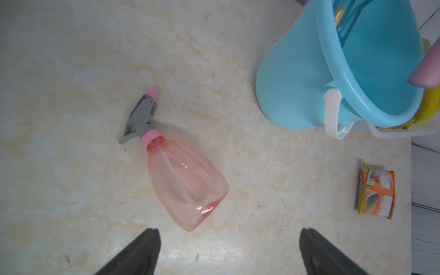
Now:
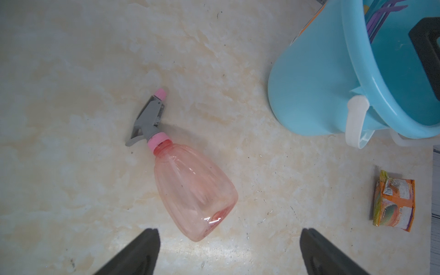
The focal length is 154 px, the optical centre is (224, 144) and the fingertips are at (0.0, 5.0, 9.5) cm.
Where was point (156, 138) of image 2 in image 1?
[149, 134]
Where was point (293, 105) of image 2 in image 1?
[279, 101]
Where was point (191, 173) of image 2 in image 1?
[184, 168]
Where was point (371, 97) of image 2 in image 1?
[343, 90]
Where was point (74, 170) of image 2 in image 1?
[67, 167]
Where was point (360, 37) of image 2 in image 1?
[330, 35]
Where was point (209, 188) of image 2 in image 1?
[202, 183]
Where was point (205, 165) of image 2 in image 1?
[198, 160]
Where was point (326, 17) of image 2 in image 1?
[304, 18]
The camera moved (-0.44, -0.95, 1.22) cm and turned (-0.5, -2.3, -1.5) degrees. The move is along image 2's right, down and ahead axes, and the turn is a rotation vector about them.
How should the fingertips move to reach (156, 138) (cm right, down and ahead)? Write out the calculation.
Match in image 1: (149, 134)
Lens distortion: small
Corrected for the turn = (149, 134) rotated by (0.5, 2.3, 1.5) degrees = (157, 131)
Disparity in y = 131 - 138 = -7 px, too small to triangulate
Estimated depth ≈ 20.9 cm
Right of the camera = (x - centre x) × depth / focal length = (156 - 224) × 20.9 / 154 = -9.2 cm
Down from the camera = (y - centre y) × depth / focal length = (138 - 144) × 20.9 / 154 = -0.8 cm
From the fingertips = (right, down, depth) - fingertips = (-9.2, -0.8, 20.9) - (0.0, 5.0, 9.5) = (-9.2, -5.8, 11.4) cm
Between the fingers? no
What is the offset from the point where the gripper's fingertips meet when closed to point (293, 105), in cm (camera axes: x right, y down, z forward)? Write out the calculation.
Match in image 1: (279, 101)
Lens distortion: small
Corrected for the turn = (279, 101) rotated by (0.5, 2.3, 1.5) degrees = (287, 100)
Disparity in x = 287 - 293 = -6 px, too small to triangulate
Estimated depth ≈ 24.1 cm
Right of the camera ≈ 10.9 cm
Down from the camera ≈ -5.8 cm
From the fingertips = (right, down, depth) - fingertips = (10.9, -5.8, 24.1) - (0.0, 5.0, 9.5) = (10.9, -10.8, 14.6) cm
Between the fingers? no
